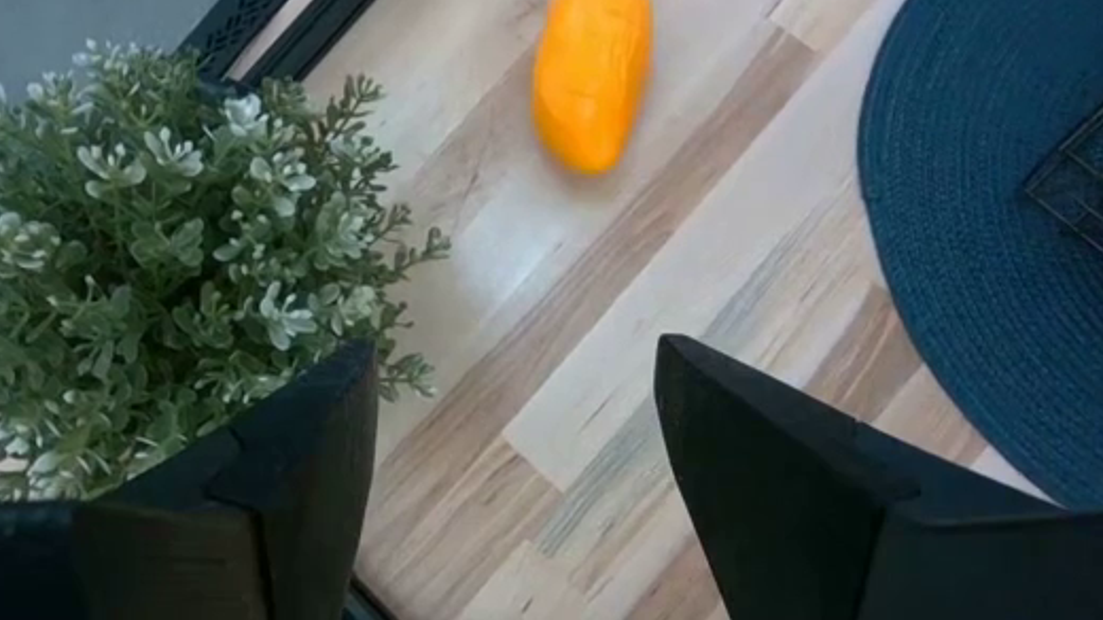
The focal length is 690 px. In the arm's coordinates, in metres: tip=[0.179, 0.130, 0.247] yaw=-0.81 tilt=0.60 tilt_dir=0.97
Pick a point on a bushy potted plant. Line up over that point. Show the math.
Bushy potted plant: pixel (179, 251)
Where the gripper would land: (546, 400)
Offset right in the picture ~ -0.101 m
Offset up in the picture ~ 0.039 m
Picture right, in the arm's axes = (cos(yaw), sin(yaw)) = (cos(-0.81), sin(-0.81)) = (0.689, -0.724)
Picture up, in the arm's axes = (-sin(yaw), cos(yaw)) = (0.724, 0.689)
Move = offset right * picture right + offset up * picture up = -0.101 * (0.689, -0.724) + 0.039 * (0.724, 0.689) = (-0.041, 0.100) m
New position = tip + move = (0.179, 0.130) + (-0.041, 0.100) = (0.138, 0.230) m
Length of the move = sqrt((-0.041)**2 + 0.100**2) = 0.108 m
Lined up before the move (within 0.02 m)? 0.108 >= 0.02, so no
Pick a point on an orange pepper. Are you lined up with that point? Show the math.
Orange pepper: pixel (594, 54)
Where the gripper would land: (546, 400)
Offset right in the picture ~ 0.031 m
Offset up in the picture ~ 0.168 m
Picture right, in the arm's axes = (cos(yaw), sin(yaw)) = (cos(-0.81), sin(-0.81)) = (0.689, -0.724)
Picture up, in the arm's axes = (-sin(yaw), cos(yaw)) = (0.724, 0.689)
Move = offset right * picture right + offset up * picture up = 0.031 * (0.689, -0.724) + 0.168 * (0.724, 0.689) = (0.143, 0.093) m
New position = tip + move = (0.179, 0.130) + (0.143, 0.093) = (0.322, 0.223) m
Length of the move = sqrt(0.143**2 + 0.093**2) = 0.171 m
Lined up (within 0.02 m)? 0.171 >= 0.02, so no
